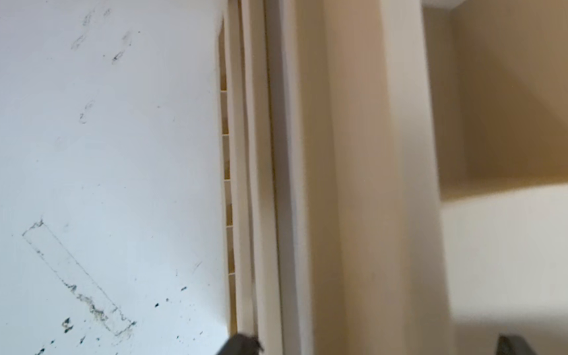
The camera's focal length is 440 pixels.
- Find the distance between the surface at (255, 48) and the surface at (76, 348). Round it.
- 24 cm
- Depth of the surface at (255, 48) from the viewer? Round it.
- 17 cm
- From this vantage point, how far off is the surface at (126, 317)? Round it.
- 33 cm
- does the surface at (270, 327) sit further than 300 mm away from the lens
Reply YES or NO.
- NO
